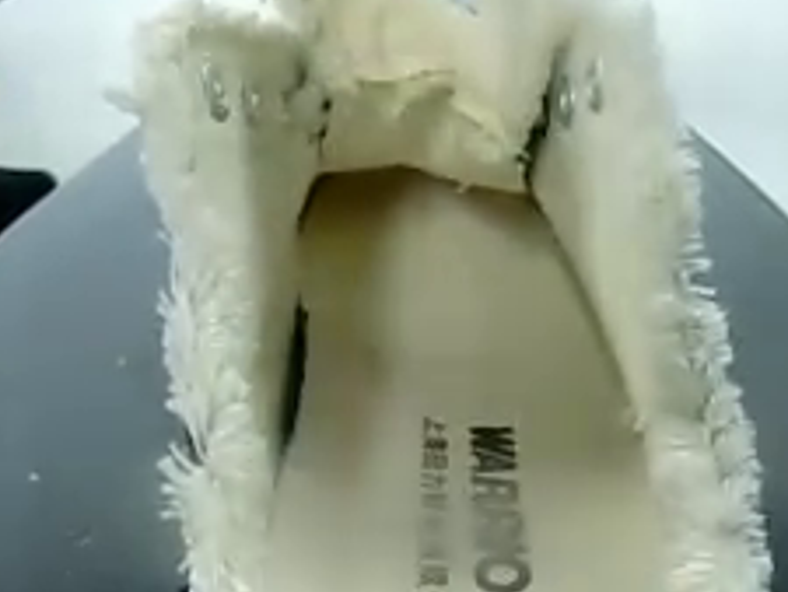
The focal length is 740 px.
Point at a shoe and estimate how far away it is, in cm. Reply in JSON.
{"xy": [464, 471], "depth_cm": 12.7}
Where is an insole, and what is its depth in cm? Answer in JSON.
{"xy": [464, 576], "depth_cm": 11.3}
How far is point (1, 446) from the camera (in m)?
0.169
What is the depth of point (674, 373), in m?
0.097
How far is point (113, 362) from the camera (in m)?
0.203
